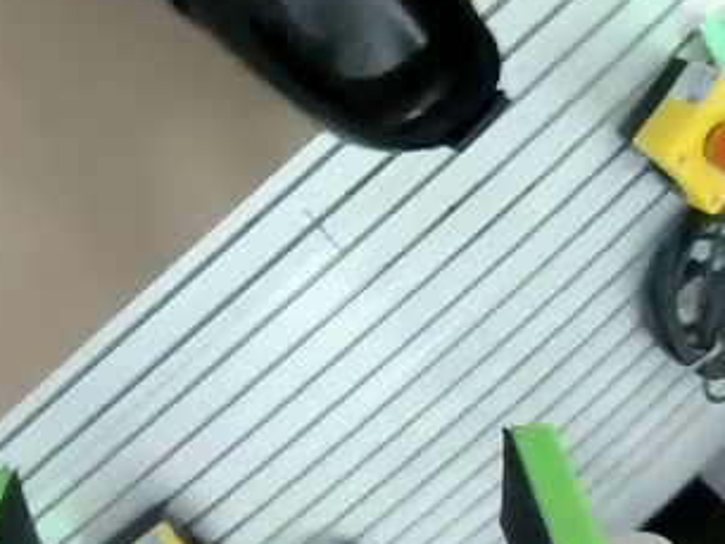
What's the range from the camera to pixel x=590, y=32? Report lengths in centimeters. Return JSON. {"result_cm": 54.9}
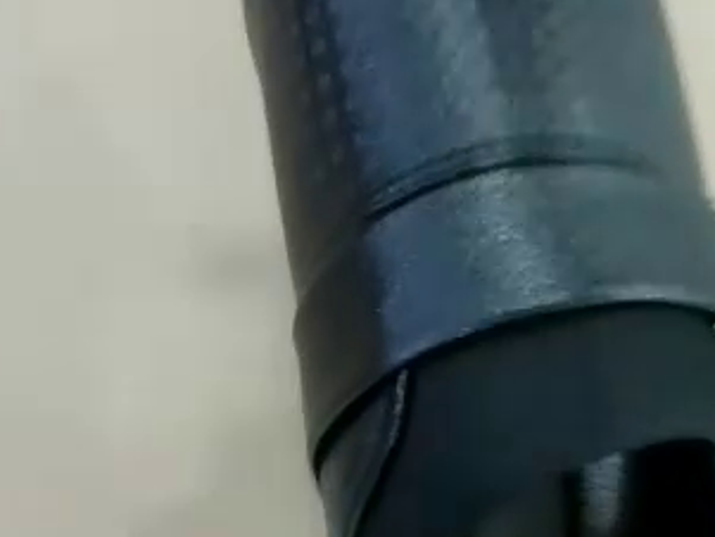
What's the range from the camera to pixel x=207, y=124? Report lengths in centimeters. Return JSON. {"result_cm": 29.9}
